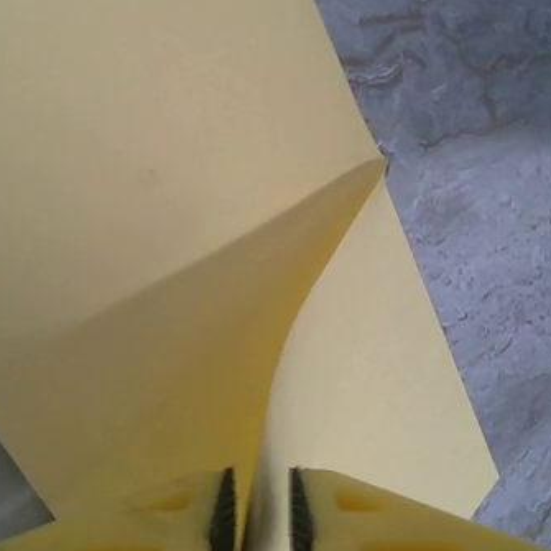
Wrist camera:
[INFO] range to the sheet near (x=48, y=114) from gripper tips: 0.07 m.
